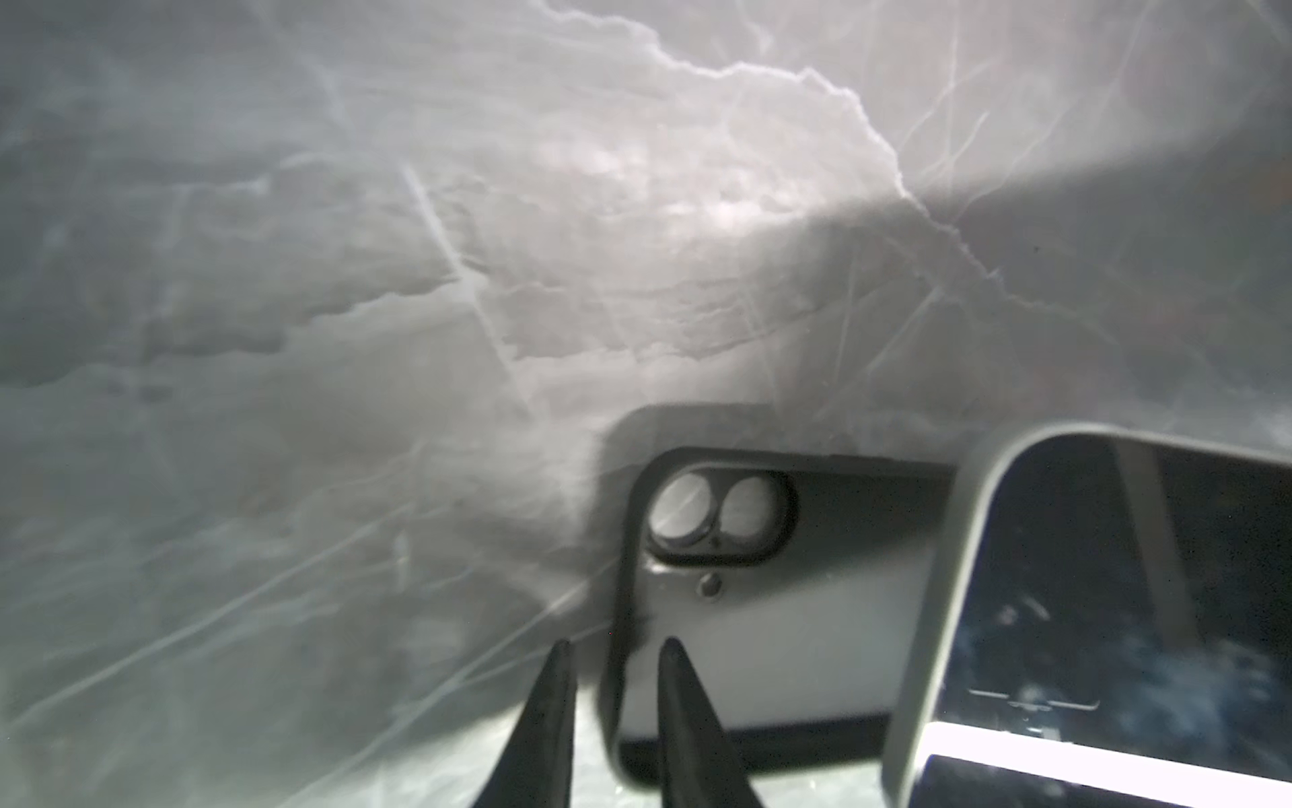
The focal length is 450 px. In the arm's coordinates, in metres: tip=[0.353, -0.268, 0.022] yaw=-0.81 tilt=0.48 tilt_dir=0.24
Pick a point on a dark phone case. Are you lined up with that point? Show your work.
Dark phone case: pixel (796, 644)
Where the gripper would land: (605, 643)
Error right in the image ≈ 0.053 m
Error up in the image ≈ -0.009 m
Image right, in the arm's axes = (cos(yaw), sin(yaw)) = (cos(-0.81), sin(-0.81)) = (0.689, -0.724)
Image up, in the arm's axes = (-sin(yaw), cos(yaw)) = (0.724, 0.689)
Move = error right × image right + error up × image up = 0.053 × (0.689, -0.724) + (-0.009) × (0.724, 0.689) = (0.030, -0.045) m
Goal = tip + move = (0.353, -0.268) + (0.030, -0.045) = (0.383, -0.313) m
Length of the move = √(0.030² + (-0.045)²) = 0.054 m
Lined up (within 0.02 m)? 0.054 ≥ 0.02, so no
